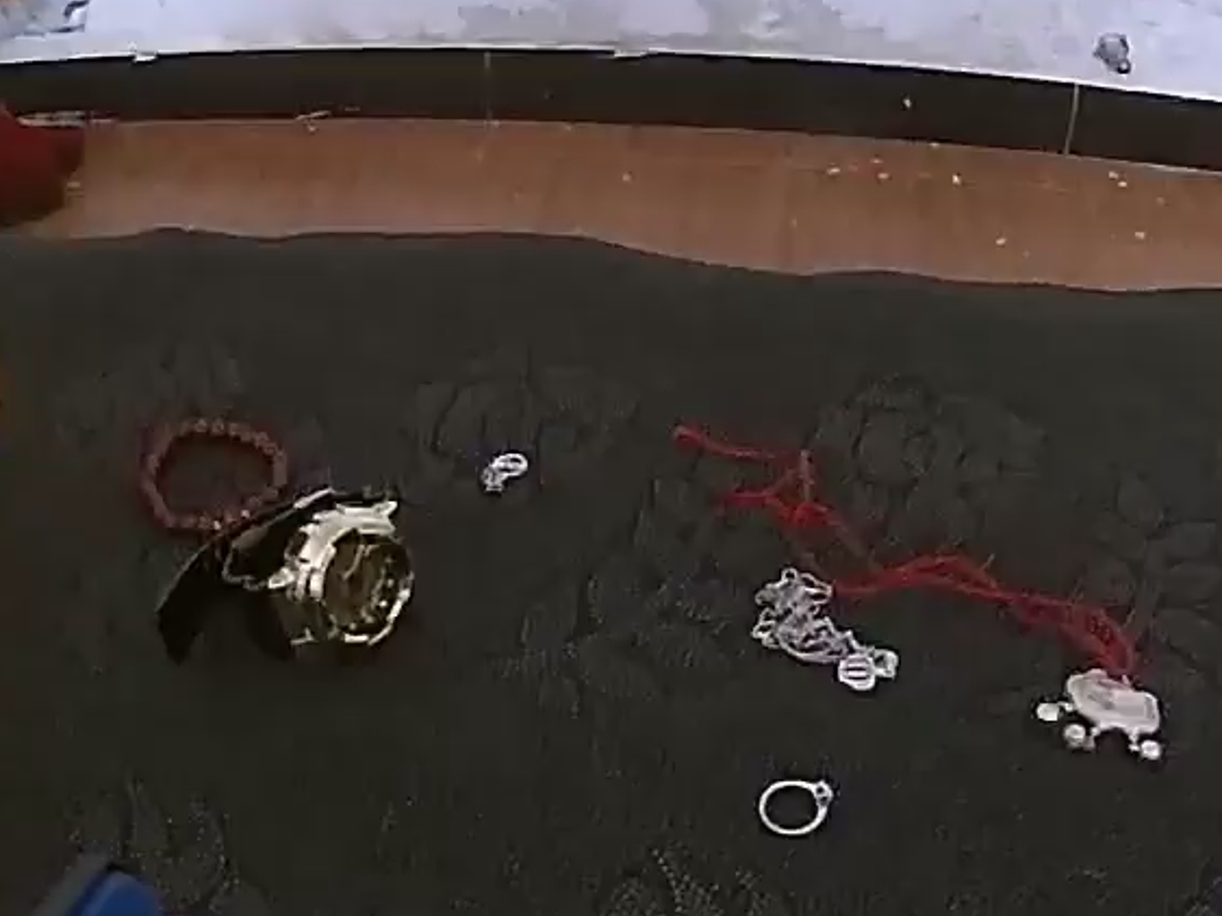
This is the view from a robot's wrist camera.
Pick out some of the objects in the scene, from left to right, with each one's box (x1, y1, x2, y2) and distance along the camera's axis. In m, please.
red cord necklace: [675, 425, 1142, 684], 0.494 m
silver chain necklace: [751, 569, 899, 692], 0.445 m

